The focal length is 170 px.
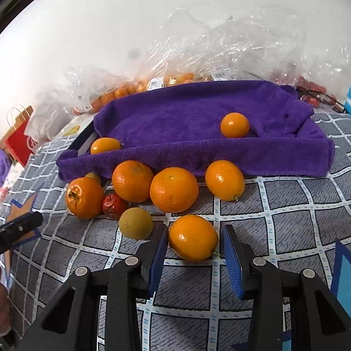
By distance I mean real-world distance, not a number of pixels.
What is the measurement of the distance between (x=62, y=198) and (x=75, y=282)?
18.0 centimetres

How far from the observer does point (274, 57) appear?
228 millimetres

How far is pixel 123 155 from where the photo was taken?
6.53 inches

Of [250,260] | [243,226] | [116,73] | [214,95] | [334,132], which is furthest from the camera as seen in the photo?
[116,73]

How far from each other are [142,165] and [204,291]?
118 millimetres

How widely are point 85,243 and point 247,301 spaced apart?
0.146m

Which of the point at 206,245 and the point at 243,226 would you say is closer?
the point at 206,245

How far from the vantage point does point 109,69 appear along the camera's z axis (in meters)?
0.462

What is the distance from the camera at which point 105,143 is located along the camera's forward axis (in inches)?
8.09

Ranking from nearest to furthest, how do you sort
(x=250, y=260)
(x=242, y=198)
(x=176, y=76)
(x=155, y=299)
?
1. (x=250, y=260)
2. (x=155, y=299)
3. (x=242, y=198)
4. (x=176, y=76)

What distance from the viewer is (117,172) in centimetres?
14.9

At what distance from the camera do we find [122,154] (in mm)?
166

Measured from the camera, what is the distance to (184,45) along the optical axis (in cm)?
32.8

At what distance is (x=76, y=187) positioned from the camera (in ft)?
0.471

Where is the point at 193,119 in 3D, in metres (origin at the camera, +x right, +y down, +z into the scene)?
(0.027, -0.086, 0.247)

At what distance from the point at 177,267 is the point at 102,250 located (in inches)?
2.75

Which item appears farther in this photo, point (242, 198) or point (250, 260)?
point (242, 198)

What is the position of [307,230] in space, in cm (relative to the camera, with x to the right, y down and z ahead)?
(10.1, 4.2, 9.8)

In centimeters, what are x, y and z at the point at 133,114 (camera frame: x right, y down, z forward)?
(-8.5, -12.0, 31.6)

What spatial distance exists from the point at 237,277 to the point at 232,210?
7.3 cm

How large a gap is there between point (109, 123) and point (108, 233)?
0.221 metres

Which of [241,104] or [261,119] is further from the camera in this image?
[241,104]

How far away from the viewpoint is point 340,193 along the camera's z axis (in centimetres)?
10.5
